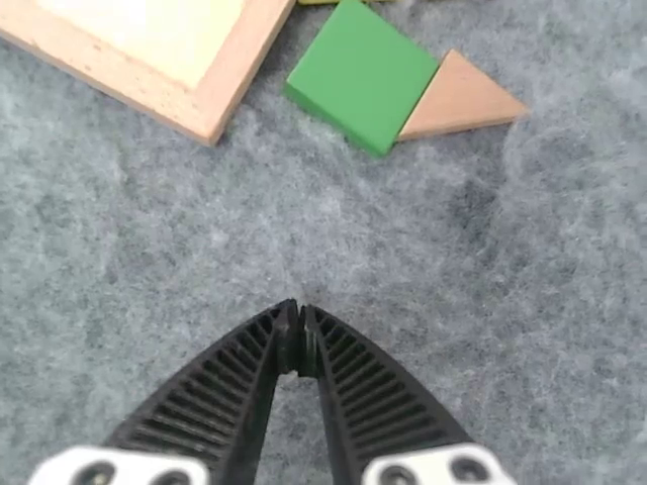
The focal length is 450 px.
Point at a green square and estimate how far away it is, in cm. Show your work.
Position in the image: (362, 76)
Endpoints: (313, 42), (413, 109)
Apparent span = sqrt((413 - 313)**2 + (109 - 42)**2) = 120 px
Actual span ~ 3.5 cm
Distance = focal length * actual span / apparent span = 450 * 3.5 / 120 = 13.1 cm
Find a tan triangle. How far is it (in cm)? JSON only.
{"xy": [461, 100], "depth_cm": 14.0}
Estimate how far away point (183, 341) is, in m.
0.128
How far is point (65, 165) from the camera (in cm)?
12.5
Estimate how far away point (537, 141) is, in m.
0.152
